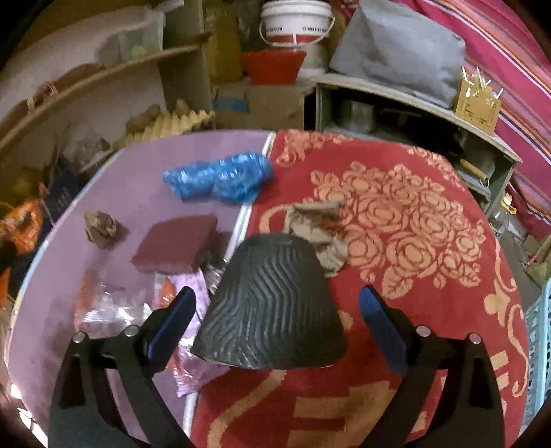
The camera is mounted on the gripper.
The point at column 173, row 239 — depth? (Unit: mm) 164
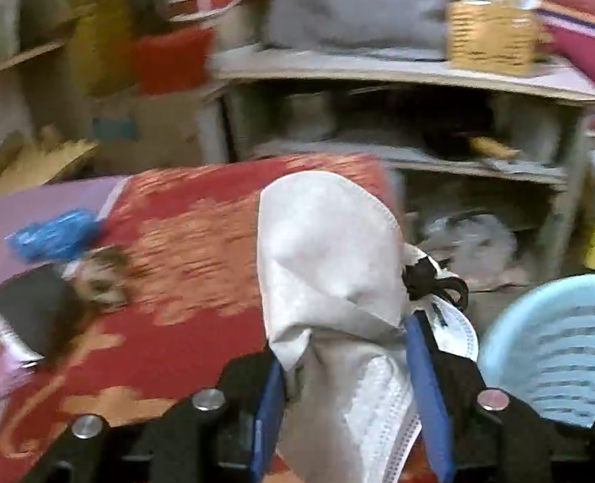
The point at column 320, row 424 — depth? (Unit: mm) 112
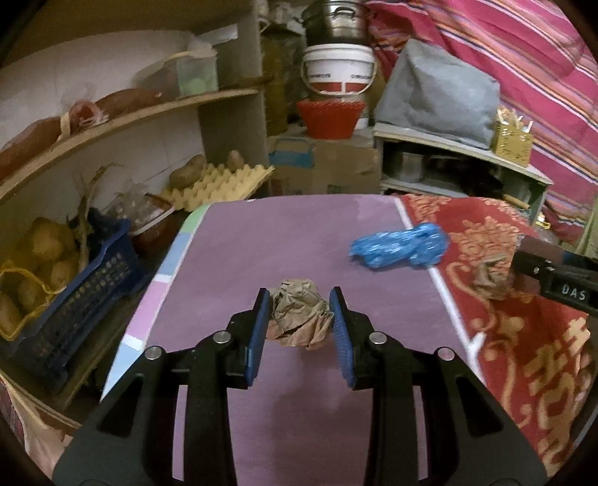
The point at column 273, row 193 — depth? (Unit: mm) 803
